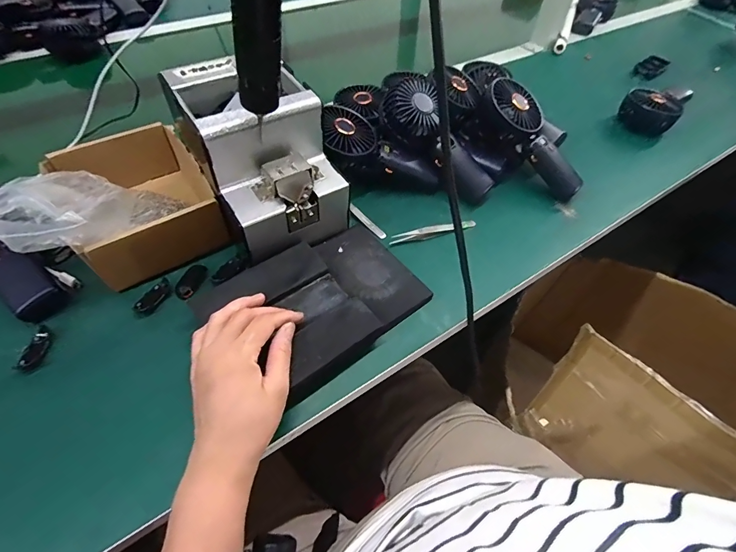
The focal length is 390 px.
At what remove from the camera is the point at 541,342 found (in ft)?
3.700

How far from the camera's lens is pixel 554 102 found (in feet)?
2.805

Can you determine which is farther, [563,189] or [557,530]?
[563,189]

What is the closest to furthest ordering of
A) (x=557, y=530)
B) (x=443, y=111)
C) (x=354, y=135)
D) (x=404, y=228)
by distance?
(x=557, y=530), (x=443, y=111), (x=354, y=135), (x=404, y=228)

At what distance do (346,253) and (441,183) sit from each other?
17.9cm

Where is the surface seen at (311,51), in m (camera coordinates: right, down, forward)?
(-0.131, -0.524, 0.900)

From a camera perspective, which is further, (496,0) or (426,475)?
(496,0)

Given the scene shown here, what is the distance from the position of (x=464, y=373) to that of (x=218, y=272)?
699 mm

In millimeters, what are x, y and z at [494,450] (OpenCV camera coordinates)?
(168, 231, 510)

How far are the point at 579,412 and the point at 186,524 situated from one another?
1.746 ft

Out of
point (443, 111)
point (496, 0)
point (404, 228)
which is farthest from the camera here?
point (496, 0)

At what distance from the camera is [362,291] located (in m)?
0.416

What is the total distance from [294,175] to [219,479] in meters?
0.273

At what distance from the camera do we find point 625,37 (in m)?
0.835

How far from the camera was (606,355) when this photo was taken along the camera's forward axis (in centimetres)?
54.7

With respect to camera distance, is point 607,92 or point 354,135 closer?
point 354,135

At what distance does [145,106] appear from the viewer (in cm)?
62.6

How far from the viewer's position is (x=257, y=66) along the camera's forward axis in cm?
30.0

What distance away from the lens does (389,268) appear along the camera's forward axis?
437mm

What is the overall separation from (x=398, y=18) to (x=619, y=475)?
1141 millimetres

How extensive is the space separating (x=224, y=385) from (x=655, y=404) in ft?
1.720

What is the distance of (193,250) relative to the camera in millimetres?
446

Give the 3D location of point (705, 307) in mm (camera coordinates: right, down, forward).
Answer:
(719, 67, 821)
